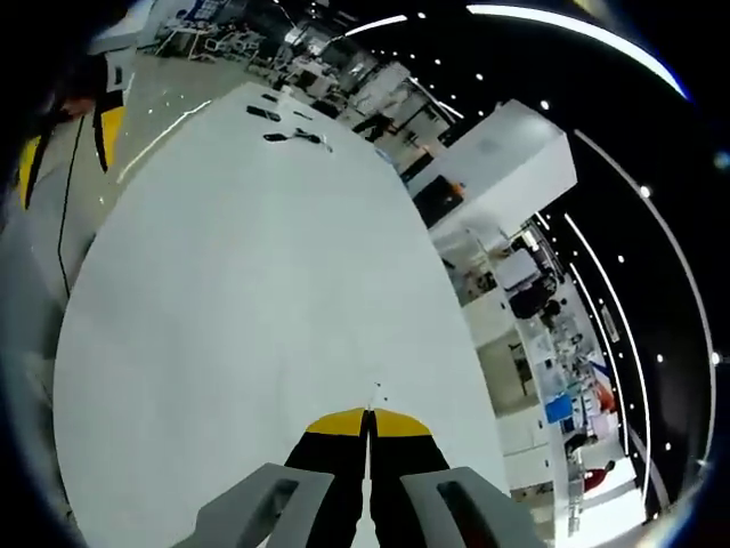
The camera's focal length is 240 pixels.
1. How far apart, point to point, are pixel [292, 292] and pixel [353, 94]? Answer in cm.
Approx. 655.1 centimeters.
2. Does pixel [216, 275] fall at a range of less than 52 centimeters from the camera? (Y/N)
Y.
3. Which is closer to the camera if you compare pixel [564, 274] and pixel [471, 180]?
Pixel [471, 180].
4. Please report how much more distance separates the camera from pixel [390, 206] than from pixel [200, 437]. Answer in cm.
Approx. 83.8 centimeters.
5. If I'm looking through this camera, how far away is pixel [292, 292]? Answer in cm.
Approx. 45.2 centimeters.
6. how far away is pixel [353, 94] from the camera in this shot
Answer in cm.
Approx. 460.1 centimeters.
7. I'm wondering how far pixel [216, 275] is from pixel [390, 206]. Answer in cm.
Approx. 87.3 centimeters.
8. I'd like to know the distance between pixel [564, 274] and pixel [471, 180]. Answer in cm.
Approx. 432.6 centimeters.
